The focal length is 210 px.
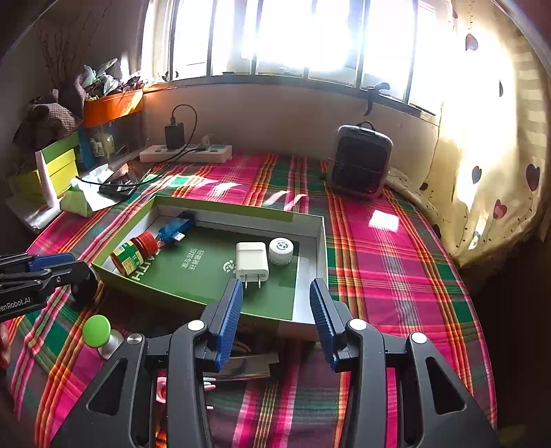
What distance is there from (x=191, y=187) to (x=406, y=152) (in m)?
0.552

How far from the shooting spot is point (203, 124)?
0.548m

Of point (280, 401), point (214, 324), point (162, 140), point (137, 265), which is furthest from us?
point (162, 140)

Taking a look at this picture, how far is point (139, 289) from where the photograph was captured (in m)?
0.163

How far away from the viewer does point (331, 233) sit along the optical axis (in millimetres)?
297

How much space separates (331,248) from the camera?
270 mm

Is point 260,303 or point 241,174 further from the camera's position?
point 241,174

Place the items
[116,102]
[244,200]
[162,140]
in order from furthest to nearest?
[162,140]
[116,102]
[244,200]

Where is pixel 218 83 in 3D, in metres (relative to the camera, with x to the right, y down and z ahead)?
(-0.156, -0.415, 0.475)

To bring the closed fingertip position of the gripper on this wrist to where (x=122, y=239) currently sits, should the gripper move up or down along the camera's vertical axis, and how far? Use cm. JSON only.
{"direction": "up", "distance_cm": 2.7}

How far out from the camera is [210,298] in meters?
0.196

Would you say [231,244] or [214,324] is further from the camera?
[231,244]

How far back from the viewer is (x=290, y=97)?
0.473 metres

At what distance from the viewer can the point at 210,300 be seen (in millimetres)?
194

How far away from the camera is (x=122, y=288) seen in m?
0.173

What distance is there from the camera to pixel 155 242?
21.9 centimetres

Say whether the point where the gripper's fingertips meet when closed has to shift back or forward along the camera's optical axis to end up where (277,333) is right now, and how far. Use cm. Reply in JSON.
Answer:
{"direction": "forward", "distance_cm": 3.5}

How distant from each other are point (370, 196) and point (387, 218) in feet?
0.190

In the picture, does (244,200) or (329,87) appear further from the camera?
(329,87)

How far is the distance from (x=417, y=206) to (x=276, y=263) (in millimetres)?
381

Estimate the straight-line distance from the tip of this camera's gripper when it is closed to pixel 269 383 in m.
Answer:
0.085

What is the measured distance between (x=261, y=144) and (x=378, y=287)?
0.485 metres

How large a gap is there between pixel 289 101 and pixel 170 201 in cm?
40.5

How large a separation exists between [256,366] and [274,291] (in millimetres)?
84

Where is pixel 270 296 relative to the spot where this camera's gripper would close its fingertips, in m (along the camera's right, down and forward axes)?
(-0.005, 0.028, 0.076)

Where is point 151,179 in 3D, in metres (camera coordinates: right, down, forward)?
(-0.253, -0.106, 0.376)

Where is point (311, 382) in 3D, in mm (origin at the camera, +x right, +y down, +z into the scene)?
(30, 123, 139)
